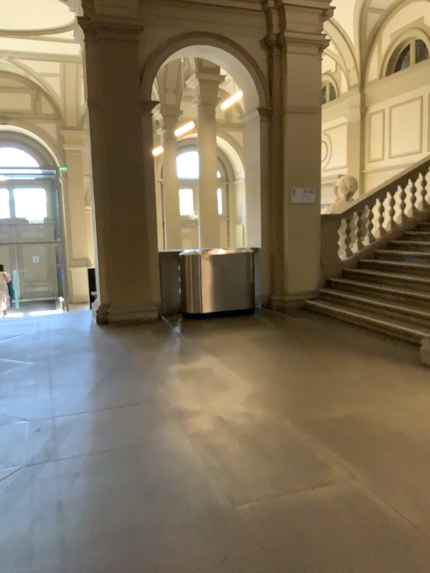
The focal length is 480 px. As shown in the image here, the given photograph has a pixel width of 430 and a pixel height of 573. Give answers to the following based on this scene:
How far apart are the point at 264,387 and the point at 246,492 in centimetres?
163

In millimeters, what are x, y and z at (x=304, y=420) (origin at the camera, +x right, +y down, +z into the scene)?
(633, 972, 3441)

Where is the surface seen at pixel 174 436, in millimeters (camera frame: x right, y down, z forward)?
(-277, 1019, 3234)

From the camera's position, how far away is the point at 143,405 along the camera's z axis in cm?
381

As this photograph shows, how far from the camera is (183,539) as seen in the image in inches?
86.4

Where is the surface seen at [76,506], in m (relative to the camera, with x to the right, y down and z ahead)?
(-0.72, 1.14, 2.47)

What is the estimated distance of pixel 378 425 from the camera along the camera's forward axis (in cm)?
334

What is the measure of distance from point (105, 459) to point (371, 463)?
160 cm

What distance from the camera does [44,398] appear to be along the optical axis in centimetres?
402

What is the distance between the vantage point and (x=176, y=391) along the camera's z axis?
4078 mm

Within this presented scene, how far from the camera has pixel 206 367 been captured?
15.5ft

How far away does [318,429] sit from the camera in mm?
3289

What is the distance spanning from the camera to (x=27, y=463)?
116 inches

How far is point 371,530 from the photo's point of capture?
222cm

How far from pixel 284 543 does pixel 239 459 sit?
2.61ft
